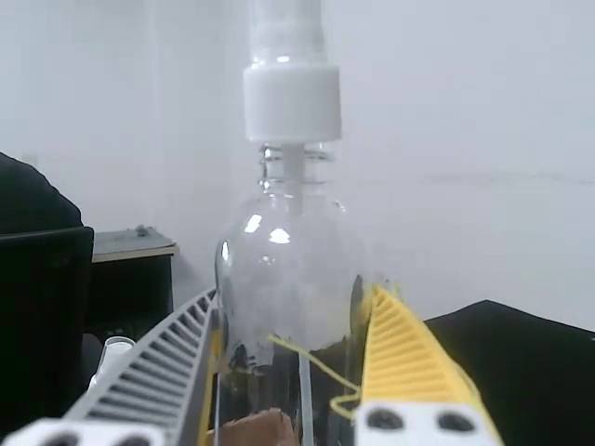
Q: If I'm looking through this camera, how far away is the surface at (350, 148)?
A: around 37.8 inches
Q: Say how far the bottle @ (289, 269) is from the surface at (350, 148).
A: around 34.7 inches
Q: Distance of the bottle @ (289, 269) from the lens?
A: around 4.2 inches
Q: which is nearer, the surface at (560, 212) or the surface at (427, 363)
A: the surface at (427, 363)
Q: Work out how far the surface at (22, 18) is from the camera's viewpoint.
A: around 63.5 inches
